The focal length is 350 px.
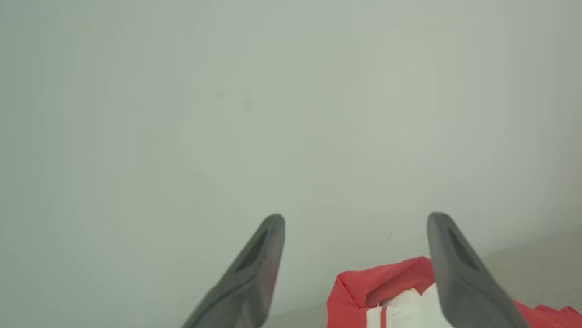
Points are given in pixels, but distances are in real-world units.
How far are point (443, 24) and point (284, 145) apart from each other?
312 mm

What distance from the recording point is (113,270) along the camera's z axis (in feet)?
1.70

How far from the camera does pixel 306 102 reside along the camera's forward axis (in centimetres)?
52.8

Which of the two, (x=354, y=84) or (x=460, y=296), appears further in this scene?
(x=354, y=84)

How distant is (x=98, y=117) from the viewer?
49.4 centimetres

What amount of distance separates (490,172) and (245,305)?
0.64 meters

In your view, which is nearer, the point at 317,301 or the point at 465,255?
the point at 465,255

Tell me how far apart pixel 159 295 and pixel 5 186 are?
23.6 cm

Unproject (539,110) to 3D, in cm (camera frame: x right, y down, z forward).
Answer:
(45.5, -10.4, 58.9)

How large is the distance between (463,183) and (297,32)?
371 mm

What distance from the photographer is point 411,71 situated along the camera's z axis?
1.786 feet

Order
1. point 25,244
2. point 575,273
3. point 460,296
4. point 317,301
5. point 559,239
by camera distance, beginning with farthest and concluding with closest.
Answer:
point 317,301, point 25,244, point 559,239, point 575,273, point 460,296

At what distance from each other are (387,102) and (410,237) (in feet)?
0.77

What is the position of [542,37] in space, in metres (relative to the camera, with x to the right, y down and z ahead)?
(0.438, -0.226, 0.571)

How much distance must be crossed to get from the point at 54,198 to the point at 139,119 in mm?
151

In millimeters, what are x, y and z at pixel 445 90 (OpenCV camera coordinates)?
(252, -123, 557)

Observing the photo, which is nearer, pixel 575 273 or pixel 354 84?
pixel 575 273

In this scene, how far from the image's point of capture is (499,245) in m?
0.62

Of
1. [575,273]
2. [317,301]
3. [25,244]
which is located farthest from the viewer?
[317,301]

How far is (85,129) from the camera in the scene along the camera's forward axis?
49.3 cm

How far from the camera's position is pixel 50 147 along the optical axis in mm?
490

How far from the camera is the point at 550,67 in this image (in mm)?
581

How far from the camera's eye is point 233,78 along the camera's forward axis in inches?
20.07
